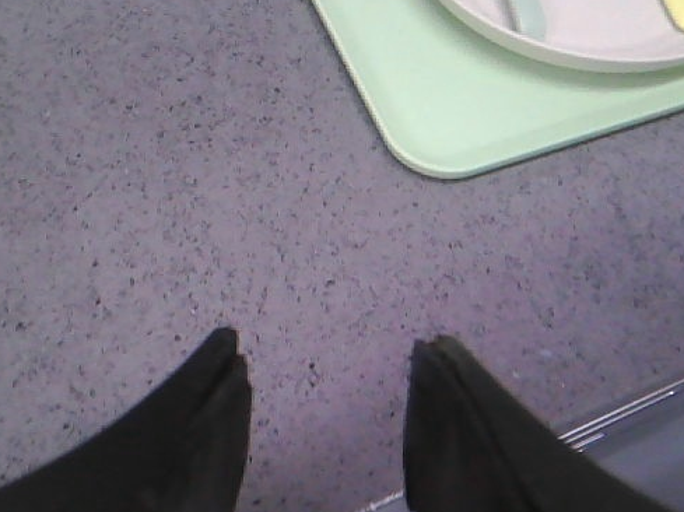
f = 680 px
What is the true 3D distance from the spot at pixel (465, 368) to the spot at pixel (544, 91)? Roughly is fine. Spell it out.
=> Thirty centimetres
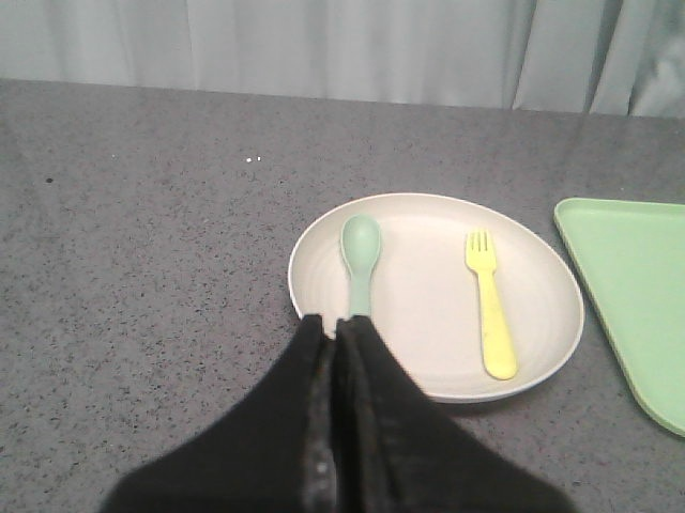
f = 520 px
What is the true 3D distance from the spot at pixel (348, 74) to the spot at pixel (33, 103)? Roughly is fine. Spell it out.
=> Forty-one centimetres
